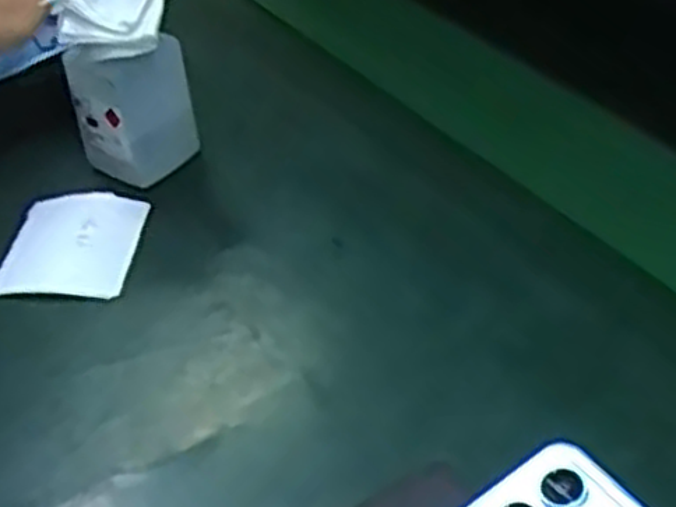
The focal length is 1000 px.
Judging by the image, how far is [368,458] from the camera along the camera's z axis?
439mm

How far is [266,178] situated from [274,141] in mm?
31

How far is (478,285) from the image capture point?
1.662ft

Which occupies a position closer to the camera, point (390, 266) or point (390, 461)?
point (390, 461)

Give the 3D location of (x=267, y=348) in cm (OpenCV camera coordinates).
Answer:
(-3.5, 4.7, 48.9)

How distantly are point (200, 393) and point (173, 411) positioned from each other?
16 millimetres

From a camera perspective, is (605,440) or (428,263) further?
(428,263)

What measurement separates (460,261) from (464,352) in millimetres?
64

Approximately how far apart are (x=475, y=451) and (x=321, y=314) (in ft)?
0.373

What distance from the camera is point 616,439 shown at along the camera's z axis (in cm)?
42.8

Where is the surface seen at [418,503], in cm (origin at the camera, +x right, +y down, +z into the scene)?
(3.0, 9.3, 36.9)

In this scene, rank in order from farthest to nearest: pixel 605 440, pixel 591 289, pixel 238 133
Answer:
pixel 238 133
pixel 591 289
pixel 605 440

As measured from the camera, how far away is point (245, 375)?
47.6 cm

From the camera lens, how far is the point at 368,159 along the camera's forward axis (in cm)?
59.3

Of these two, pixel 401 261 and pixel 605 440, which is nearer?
pixel 605 440

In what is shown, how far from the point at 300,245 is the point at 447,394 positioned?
132 millimetres

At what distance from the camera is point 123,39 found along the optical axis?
0.519m

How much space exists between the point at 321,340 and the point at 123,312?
0.104m

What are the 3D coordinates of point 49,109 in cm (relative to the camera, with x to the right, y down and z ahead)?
(-18.1, -9.0, 62.3)

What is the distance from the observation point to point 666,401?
17.21 inches

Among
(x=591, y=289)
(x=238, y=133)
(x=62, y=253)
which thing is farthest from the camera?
(x=238, y=133)

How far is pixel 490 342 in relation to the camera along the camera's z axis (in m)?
0.477

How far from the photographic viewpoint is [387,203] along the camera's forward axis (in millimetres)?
567
